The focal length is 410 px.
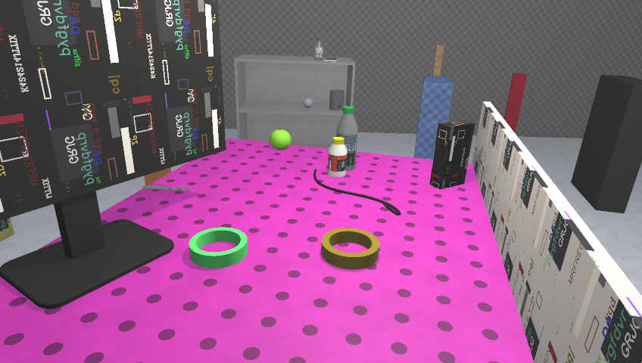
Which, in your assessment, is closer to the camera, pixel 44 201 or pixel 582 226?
pixel 582 226

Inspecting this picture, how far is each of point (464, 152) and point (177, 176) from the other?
727mm

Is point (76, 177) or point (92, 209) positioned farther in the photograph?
point (92, 209)

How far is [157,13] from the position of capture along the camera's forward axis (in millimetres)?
677

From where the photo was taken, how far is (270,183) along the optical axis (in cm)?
102.6

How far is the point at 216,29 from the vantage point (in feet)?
2.573

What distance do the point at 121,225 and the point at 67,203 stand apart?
151 millimetres

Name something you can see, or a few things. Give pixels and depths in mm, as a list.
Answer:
- box (451, 153): 1002 mm
- bottle (348, 134): 1091 mm

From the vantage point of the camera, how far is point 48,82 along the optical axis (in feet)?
1.857

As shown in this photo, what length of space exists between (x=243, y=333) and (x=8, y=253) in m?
1.915

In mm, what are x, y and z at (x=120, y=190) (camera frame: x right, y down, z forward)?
(-1270, 60, 2603)

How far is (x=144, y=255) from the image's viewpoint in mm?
685

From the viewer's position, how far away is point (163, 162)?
0.755 metres

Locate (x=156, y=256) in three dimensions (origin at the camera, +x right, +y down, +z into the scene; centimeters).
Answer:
(-27.7, 12.7, 69.0)

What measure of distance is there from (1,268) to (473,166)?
110.7 cm

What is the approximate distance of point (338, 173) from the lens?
1.080 meters

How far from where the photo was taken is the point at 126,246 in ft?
2.328

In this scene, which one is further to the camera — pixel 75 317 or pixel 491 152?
pixel 491 152
